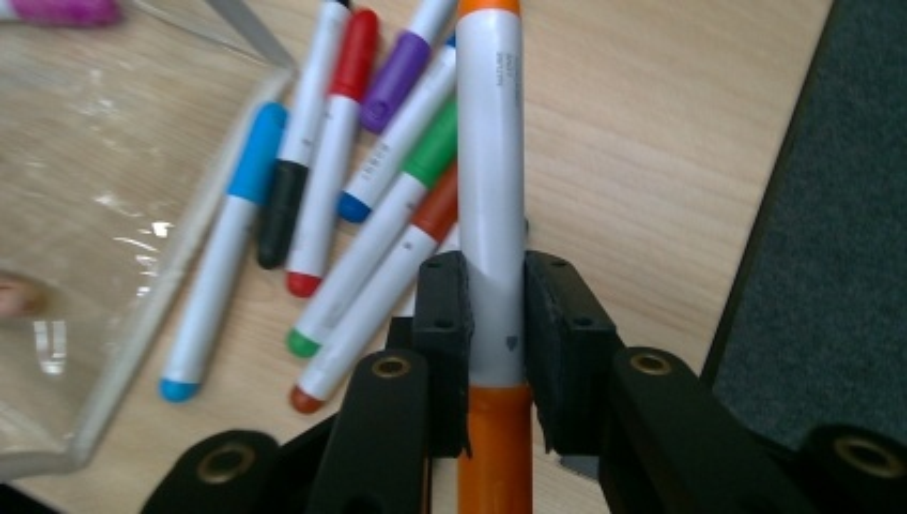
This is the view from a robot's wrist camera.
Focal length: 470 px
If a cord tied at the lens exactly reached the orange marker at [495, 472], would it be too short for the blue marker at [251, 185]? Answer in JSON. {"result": "yes"}
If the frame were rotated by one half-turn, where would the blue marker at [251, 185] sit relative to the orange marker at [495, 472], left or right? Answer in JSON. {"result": "right"}
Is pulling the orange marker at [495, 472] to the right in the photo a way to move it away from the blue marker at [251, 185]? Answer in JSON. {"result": "yes"}
